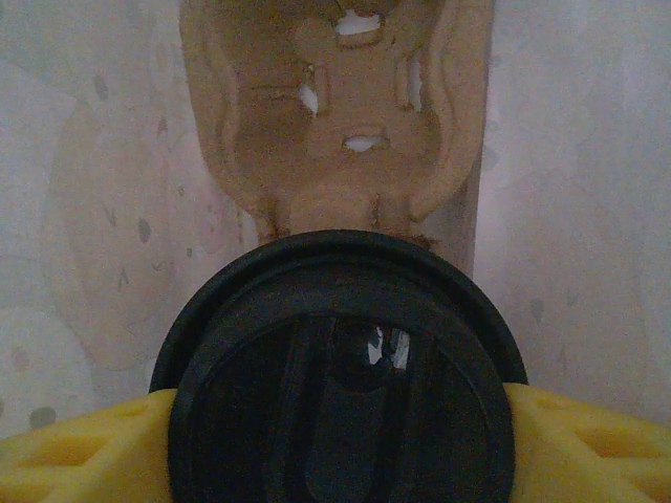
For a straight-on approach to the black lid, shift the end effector 0.001 metres left and 0.018 metres up.
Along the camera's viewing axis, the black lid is 0.079 metres out.
